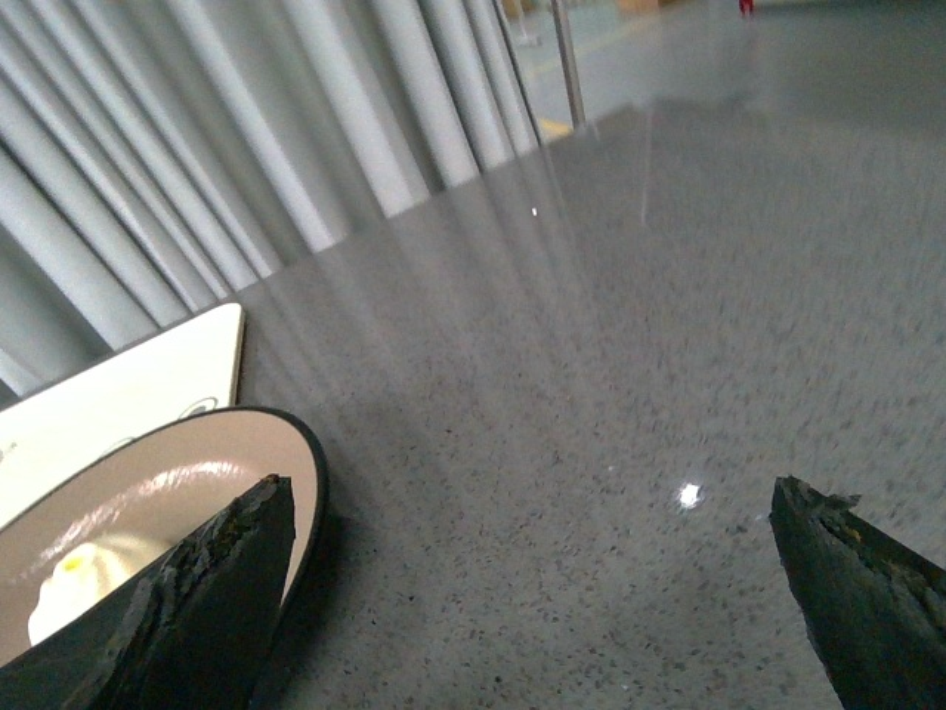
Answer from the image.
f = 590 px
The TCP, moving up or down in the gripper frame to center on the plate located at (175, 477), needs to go 14.5 centimeters down.
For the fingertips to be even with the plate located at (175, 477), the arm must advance 16.9 centimeters.
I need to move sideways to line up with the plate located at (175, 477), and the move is 17.2 centimeters left.
